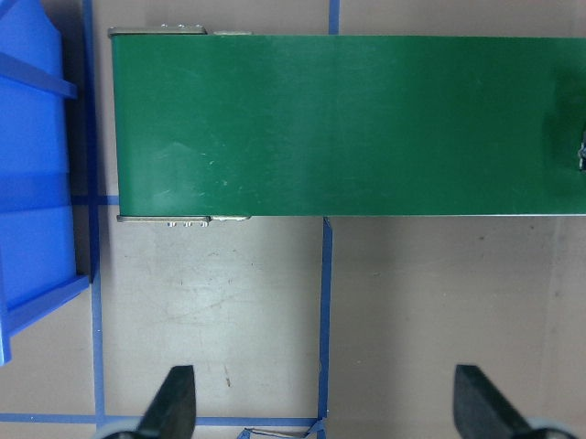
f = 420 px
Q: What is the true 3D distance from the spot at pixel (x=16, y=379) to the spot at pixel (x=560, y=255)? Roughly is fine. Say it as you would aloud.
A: Fifty-nine centimetres.
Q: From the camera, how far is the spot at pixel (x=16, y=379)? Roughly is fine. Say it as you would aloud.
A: Forty-five centimetres.
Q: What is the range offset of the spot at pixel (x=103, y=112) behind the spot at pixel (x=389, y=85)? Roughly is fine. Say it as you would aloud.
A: Seven centimetres.
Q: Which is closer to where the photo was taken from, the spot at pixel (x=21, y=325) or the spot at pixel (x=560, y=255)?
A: The spot at pixel (x=21, y=325).
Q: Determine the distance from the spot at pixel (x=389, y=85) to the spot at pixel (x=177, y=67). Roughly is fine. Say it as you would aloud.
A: Eighteen centimetres.
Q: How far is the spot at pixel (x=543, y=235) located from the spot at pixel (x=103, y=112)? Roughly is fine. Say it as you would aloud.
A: Forty-seven centimetres.
